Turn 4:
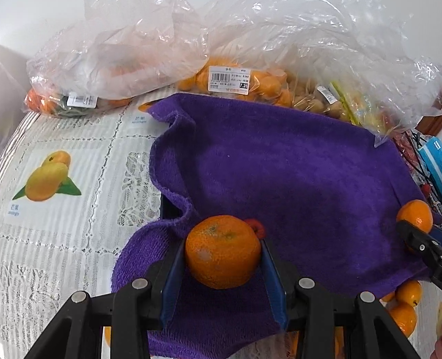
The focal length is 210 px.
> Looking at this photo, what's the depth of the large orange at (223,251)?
Maybe 0.099 m.
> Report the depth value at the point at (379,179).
It's roughly 0.240 m from the lens.
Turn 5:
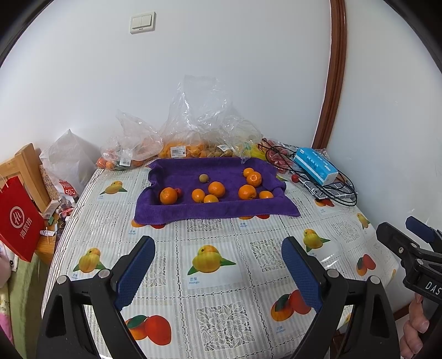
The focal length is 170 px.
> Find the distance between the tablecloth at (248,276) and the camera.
The tablecloth at (248,276) sits about 0.271 m away.
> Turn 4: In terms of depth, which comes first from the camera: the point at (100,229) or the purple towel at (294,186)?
It's the point at (100,229).
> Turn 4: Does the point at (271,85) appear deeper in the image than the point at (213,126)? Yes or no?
yes
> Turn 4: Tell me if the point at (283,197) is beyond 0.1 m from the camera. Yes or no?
yes
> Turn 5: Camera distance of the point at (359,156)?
About 0.503 m.
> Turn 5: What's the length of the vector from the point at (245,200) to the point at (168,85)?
I'd say 0.484 m.
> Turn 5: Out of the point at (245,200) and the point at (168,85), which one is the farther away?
The point at (168,85) is the more distant one.
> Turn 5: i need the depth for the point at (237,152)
Looks like 0.538 m.
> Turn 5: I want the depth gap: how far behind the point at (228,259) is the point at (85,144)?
Just about 0.253 m.
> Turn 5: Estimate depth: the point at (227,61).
0.477 m, roughly.
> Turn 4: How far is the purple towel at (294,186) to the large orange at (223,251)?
My estimate is 0.127 m.
